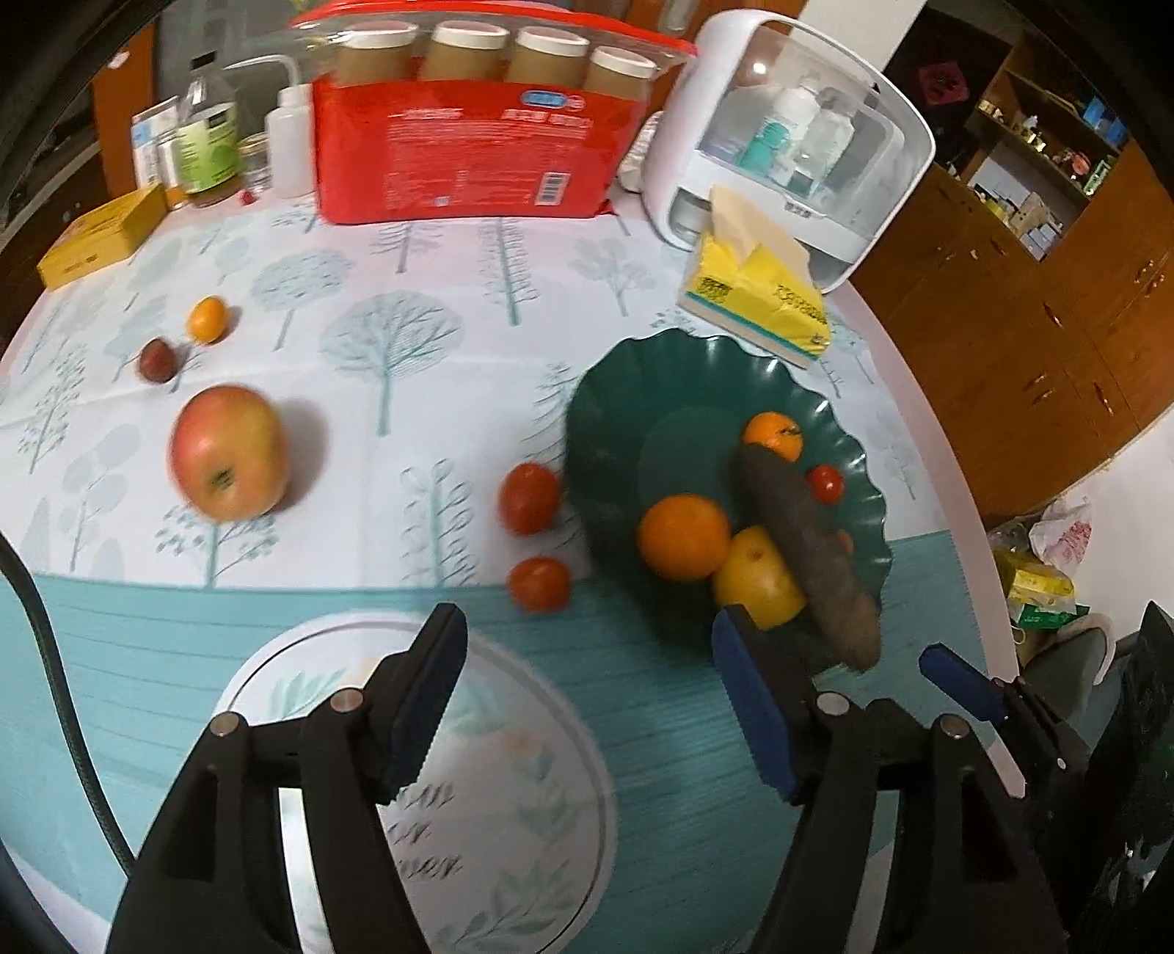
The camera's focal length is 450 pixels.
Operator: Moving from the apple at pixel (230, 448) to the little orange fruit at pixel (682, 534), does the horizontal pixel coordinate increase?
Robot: Yes
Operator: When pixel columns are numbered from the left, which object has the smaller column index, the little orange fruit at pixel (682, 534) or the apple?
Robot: The apple
